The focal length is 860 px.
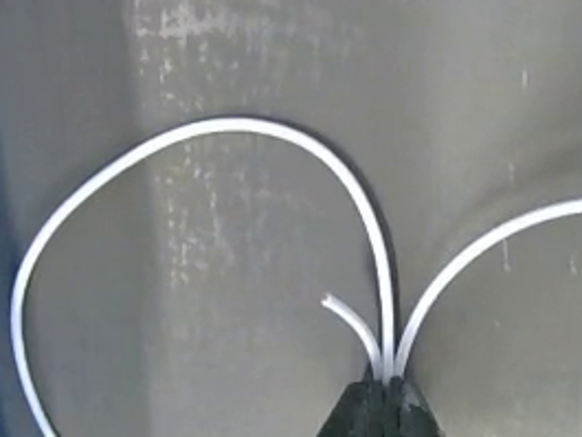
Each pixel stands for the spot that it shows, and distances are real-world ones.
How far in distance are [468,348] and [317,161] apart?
0.040m

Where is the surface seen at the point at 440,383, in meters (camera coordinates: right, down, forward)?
(0.026, 0.028, 0.145)

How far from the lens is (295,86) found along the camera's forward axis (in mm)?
131

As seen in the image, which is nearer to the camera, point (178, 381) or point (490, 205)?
point (490, 205)

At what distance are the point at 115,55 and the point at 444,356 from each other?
7.1 centimetres

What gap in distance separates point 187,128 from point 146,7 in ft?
0.061

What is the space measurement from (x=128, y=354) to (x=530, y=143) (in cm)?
8.0

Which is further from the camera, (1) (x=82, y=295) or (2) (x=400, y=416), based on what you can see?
(1) (x=82, y=295)

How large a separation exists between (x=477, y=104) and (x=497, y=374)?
0.047 m

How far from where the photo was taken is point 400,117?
0.425 feet

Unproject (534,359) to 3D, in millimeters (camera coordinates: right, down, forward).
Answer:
(41, 24, 140)

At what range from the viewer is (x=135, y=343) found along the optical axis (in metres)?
0.155

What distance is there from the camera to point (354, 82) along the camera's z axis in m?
0.129

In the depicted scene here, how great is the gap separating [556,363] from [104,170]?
81 mm

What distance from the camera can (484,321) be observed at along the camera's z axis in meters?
0.139

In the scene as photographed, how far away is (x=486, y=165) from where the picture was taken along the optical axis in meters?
0.129

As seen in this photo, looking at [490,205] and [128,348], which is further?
[128,348]

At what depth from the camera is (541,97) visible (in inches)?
4.87

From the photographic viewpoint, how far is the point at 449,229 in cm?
13.4

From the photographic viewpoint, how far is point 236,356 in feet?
0.498

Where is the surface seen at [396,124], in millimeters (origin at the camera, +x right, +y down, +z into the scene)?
(16, -14, 130)
